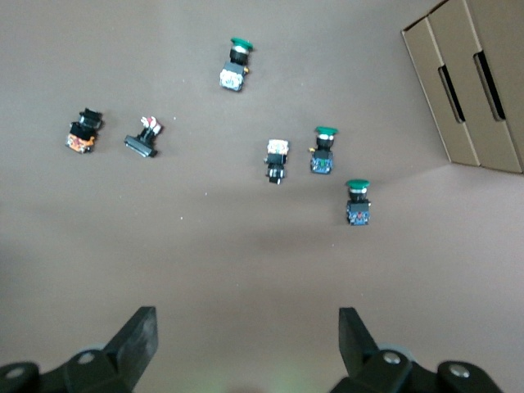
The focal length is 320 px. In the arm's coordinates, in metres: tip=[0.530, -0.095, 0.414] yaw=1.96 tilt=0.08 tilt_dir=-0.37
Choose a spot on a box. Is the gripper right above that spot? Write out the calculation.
Box: at (479, 83)
Where the gripper would land: (268, 190)
Offset right in the picture: about 0.272 m
Offset up in the picture: about 0.159 m
Picture right, in the arm's axes = (cos(yaw), sin(yaw)) = (cos(1.96), sin(1.96)) = (-0.379, 0.925)
Picture up, in the arm's axes = (-sin(yaw), cos(yaw)) = (-0.925, -0.379)
Move = offset right * picture right + offset up * picture up = 0.272 * (-0.379, 0.925) + 0.159 * (-0.925, -0.379) = (-0.250, 0.191) m
Goal = tip + move = (0.530, -0.095) + (-0.250, 0.191) = (0.280, 0.096) m
Length of the move = sqrt((-0.250)^2 + 0.191^2) = 0.315 m
Lined up (within 0.02 m)? 0.315 >= 0.02, so no
